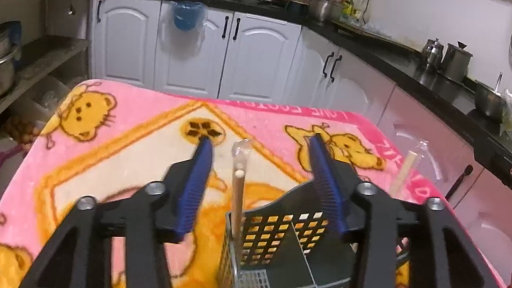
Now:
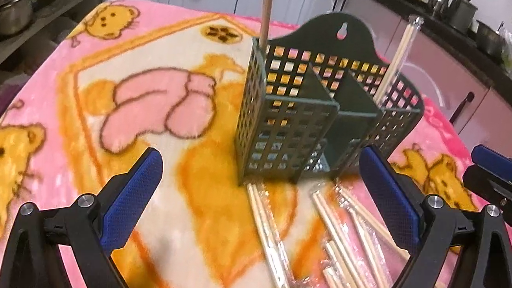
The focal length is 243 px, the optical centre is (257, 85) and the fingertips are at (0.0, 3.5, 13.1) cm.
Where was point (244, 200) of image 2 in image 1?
out of view
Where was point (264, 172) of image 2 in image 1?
out of view
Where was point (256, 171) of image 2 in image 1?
out of view
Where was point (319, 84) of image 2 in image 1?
[297, 245]
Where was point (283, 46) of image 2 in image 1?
[261, 216]
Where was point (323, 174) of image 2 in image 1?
out of view
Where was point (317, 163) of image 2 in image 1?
out of view
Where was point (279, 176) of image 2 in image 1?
out of view
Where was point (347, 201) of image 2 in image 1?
out of view
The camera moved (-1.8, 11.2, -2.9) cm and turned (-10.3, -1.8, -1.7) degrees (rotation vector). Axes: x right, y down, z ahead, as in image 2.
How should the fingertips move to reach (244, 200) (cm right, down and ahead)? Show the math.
Match in image 1: out of view, so can't triangulate
Estimated depth ≈ 21.0 cm
Right of the camera ≈ -1.2 cm
Down from the camera ≈ 10.8 cm
Offset = (right, down, depth) - fingertips = (-1.2, 10.8, 21.0) - (0.0, 3.5, 13.1) = (-1.2, 7.3, 7.9) cm
Between the fingers? no
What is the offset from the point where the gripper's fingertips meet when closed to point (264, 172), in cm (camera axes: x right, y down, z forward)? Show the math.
Match in image 1: out of view, so can't triangulate
Estimated depth ≈ 22.5 cm
Right of the camera ≈ 0.7 cm
Down from the camera ≈ 8.4 cm
Offset = (right, down, depth) - fingertips = (0.7, 8.4, 22.5) - (0.0, 3.5, 13.1) = (0.7, 4.9, 9.4) cm
Between the fingers? no
